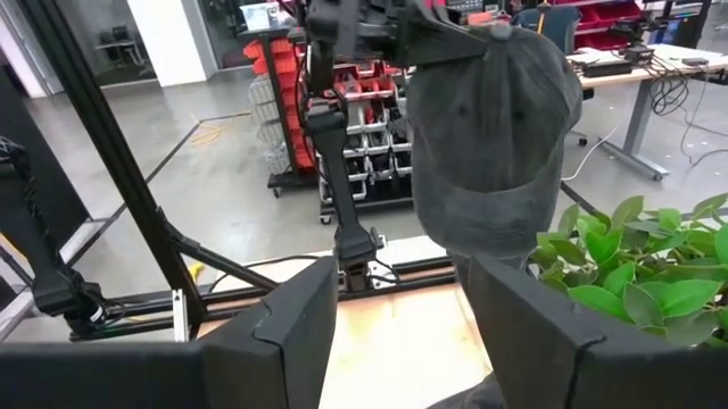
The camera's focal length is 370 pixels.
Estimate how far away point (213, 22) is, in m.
5.714
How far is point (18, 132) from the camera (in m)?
2.496
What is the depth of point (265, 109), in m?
2.968
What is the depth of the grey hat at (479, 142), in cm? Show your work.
True size ~ 14.6 cm
Edge pixels: (413, 142), (562, 142)
Apparent size = 562 - 413 = 149 px
Depth = focal length * true size / apparent size = 370 * 14.6 / 149 = 36.3 cm
